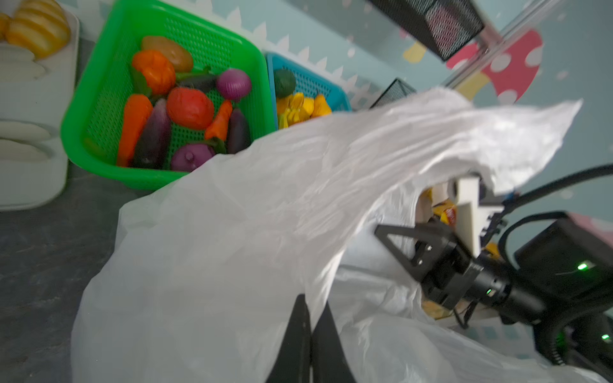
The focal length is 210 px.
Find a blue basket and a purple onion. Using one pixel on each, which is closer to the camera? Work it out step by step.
Blue basket: pixel (311, 84), depth ~ 61.6 cm
Purple onion: pixel (233, 80), depth ~ 45.3 cm
Depths: 45.3 < 61.6
Closer: purple onion
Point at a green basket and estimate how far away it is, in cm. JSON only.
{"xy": [218, 48], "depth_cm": 49.0}
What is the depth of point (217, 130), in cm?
40.5
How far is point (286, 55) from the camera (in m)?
0.558
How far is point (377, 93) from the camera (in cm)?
73.4
